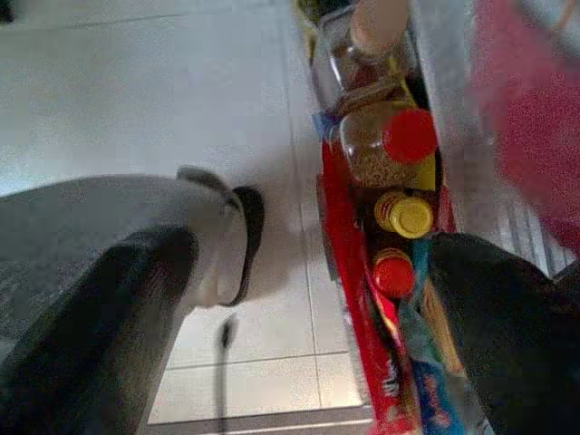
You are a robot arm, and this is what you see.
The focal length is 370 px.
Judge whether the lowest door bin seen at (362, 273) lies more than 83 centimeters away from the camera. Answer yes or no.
no
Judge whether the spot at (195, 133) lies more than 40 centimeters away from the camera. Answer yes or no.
yes
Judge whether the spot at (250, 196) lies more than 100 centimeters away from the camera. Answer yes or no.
no
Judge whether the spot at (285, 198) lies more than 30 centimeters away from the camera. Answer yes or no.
yes
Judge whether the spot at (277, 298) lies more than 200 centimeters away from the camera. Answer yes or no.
no
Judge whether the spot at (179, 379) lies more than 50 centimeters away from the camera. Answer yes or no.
yes
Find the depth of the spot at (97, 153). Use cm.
~60.9 centimeters
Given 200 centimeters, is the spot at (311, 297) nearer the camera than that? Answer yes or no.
yes
